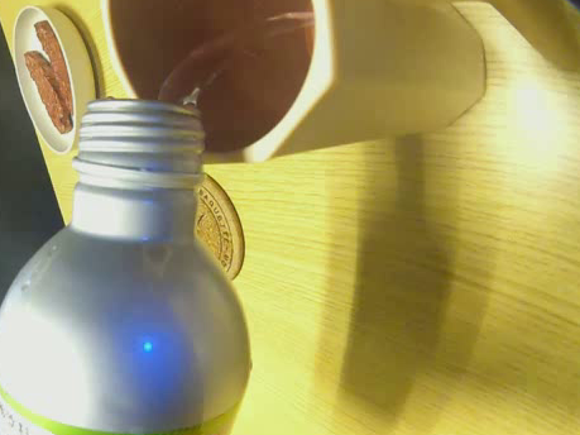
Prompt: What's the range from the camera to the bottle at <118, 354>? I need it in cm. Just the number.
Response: 6.5

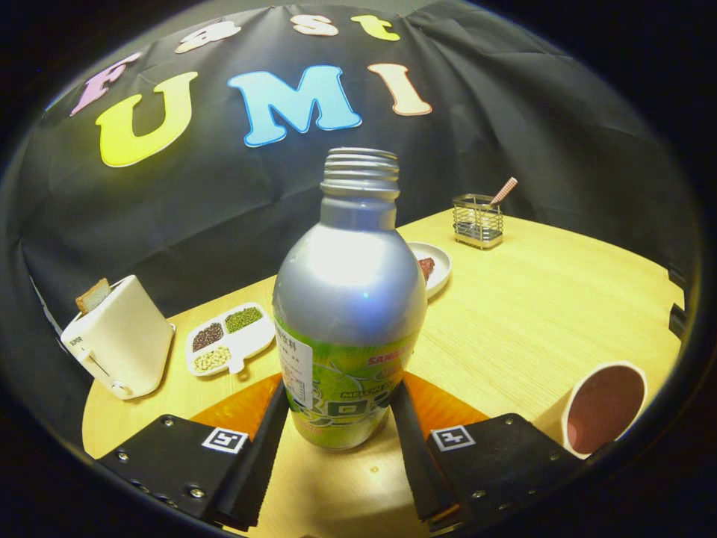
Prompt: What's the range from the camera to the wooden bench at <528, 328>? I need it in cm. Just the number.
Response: 24.9

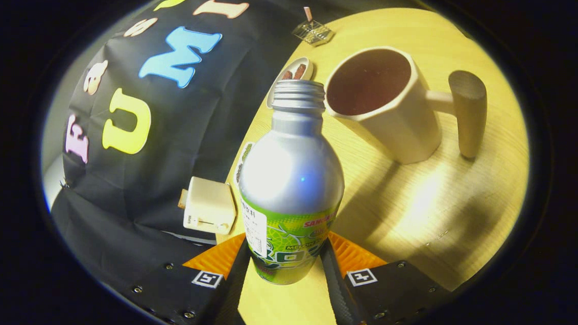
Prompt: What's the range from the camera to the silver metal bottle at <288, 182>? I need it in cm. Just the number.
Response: 7.6

